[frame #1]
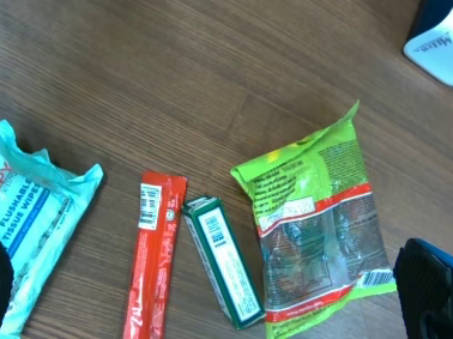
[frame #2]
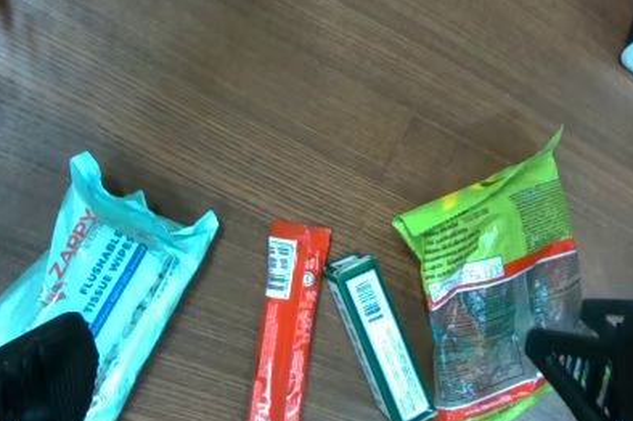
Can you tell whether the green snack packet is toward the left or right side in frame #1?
Right.

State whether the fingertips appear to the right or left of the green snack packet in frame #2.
Left.

